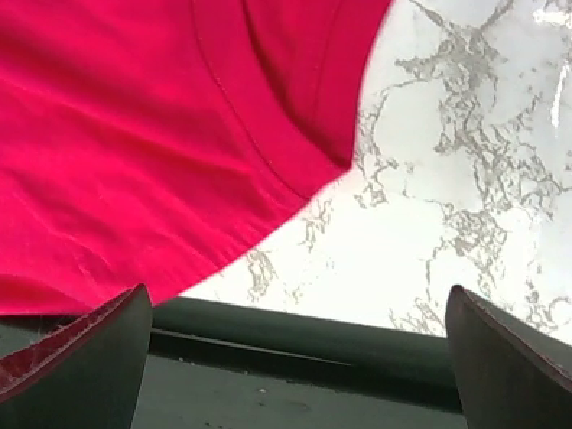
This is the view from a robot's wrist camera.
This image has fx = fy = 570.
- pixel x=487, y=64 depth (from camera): 0.193 meters
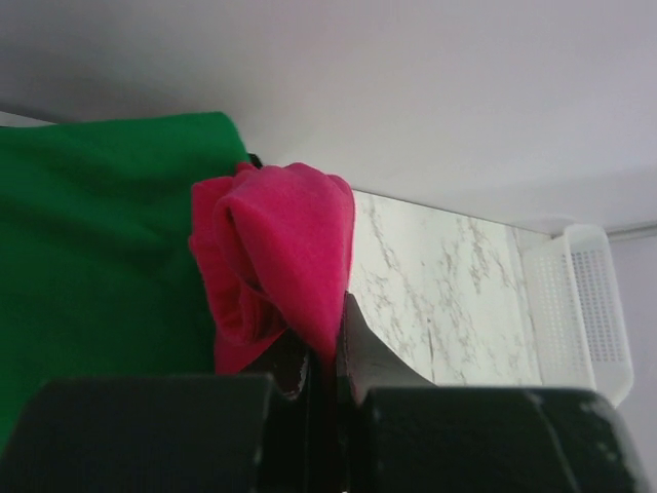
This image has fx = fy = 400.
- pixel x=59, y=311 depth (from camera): 0.188 meters
